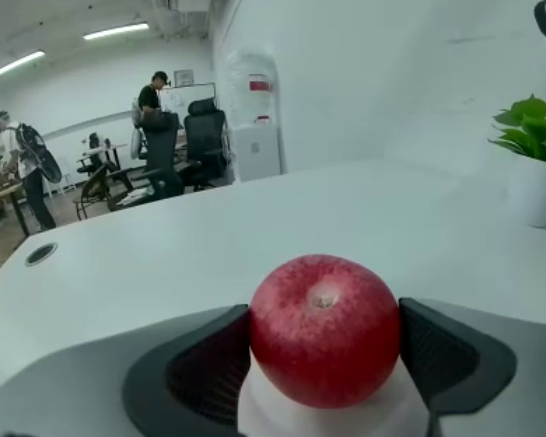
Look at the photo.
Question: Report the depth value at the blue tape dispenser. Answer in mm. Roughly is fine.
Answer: I can't see the blue tape dispenser here.

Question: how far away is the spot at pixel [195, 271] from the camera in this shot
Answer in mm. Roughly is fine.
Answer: 230 mm

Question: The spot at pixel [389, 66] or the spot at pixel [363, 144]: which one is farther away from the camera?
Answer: The spot at pixel [363, 144]

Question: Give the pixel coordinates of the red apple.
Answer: [325, 331]

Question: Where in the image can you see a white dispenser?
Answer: [254, 115]

